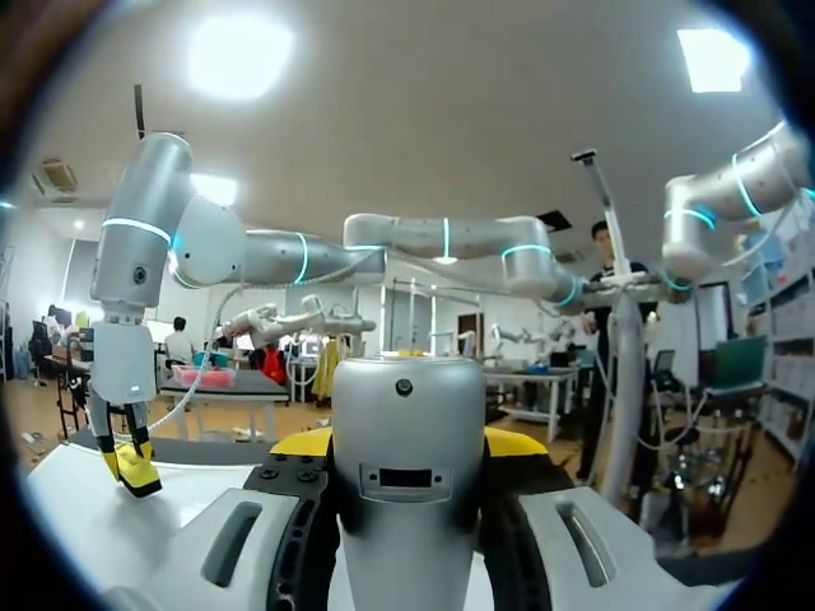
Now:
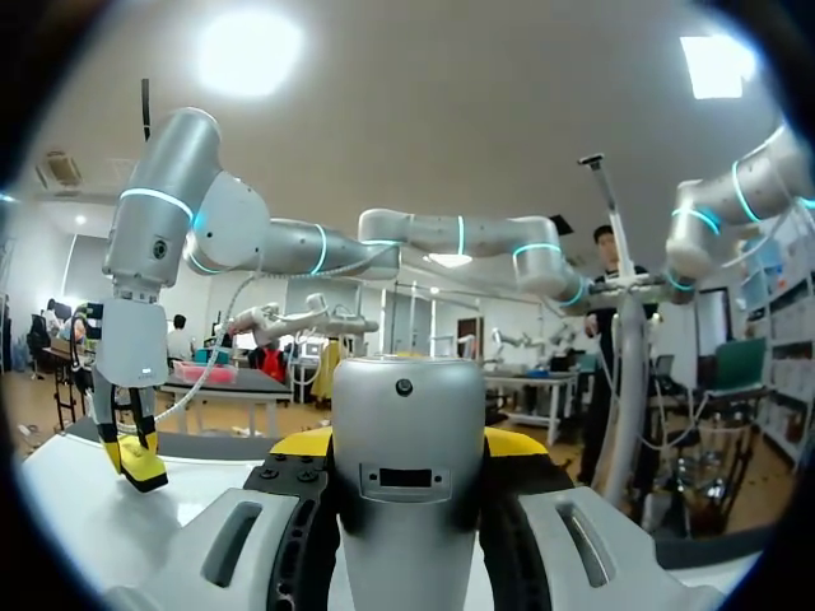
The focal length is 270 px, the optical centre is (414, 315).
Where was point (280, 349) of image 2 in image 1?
[280, 348]
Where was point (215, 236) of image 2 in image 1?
[192, 256]
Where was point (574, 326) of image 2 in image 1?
[573, 323]
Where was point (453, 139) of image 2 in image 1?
[448, 136]
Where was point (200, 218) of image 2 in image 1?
[178, 240]
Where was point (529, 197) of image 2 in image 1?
[526, 193]
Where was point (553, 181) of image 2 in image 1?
[550, 176]
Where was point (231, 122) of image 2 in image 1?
[223, 125]
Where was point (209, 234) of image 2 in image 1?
[187, 255]
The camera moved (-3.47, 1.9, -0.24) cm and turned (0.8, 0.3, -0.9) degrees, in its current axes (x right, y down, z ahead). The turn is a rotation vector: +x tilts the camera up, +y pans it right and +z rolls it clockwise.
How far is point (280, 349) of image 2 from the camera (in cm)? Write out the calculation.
In image 1: (280, 348)
Lens distortion: too large to triangulate
Estimated depth ≈ 376.5 cm
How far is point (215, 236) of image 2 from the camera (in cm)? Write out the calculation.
In image 1: (192, 256)
Lens distortion: too large to triangulate
Estimated depth ≈ 22.9 cm
